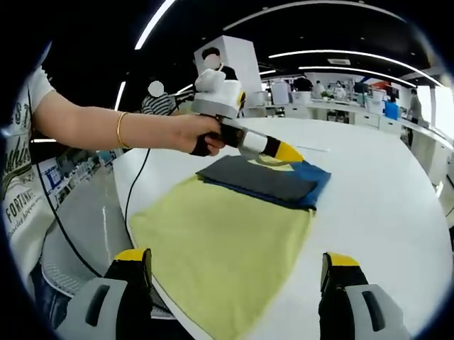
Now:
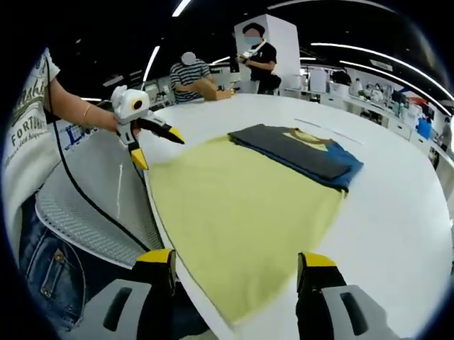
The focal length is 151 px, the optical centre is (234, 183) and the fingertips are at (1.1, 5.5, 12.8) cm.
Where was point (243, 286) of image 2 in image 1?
[229, 315]
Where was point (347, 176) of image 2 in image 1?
[314, 192]
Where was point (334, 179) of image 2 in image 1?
[301, 200]
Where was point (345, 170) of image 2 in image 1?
[311, 187]
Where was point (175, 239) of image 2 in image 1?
[164, 283]
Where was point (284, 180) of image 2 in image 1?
[252, 211]
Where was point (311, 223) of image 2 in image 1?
[281, 250]
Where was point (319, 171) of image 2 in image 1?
[286, 195]
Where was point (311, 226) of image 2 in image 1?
[283, 252]
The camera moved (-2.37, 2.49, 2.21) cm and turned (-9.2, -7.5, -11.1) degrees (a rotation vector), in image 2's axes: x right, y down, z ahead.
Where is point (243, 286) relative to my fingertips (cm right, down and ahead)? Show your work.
Match in image 1: (229, 315)
Lens distortion: too large to triangulate
Estimated depth ≈ 12.5 cm
Right of the camera ≈ 0.9 cm
Down from the camera ≈ 10.4 cm
Offset = (right, down, depth) − fingertips = (0.9, 10.4, 12.5) − (1.1, 5.5, 12.8) = (-0.2, 4.9, -0.3) cm
Is that point where the fingertips would close? no
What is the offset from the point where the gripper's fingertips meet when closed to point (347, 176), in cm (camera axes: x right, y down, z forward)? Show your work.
Match in image 1: (314, 192)
Lens distortion: too large to triangulate
Estimated depth ≈ 22.5 cm
Right of the camera ≈ 21.3 cm
Down from the camera ≈ -1.4 cm
Offset = (right, down, depth) − fingertips = (21.3, -1.4, 22.5) − (1.1, 5.5, 12.8) = (20.2, -6.9, 9.7) cm
Is that point where the fingertips would close? no
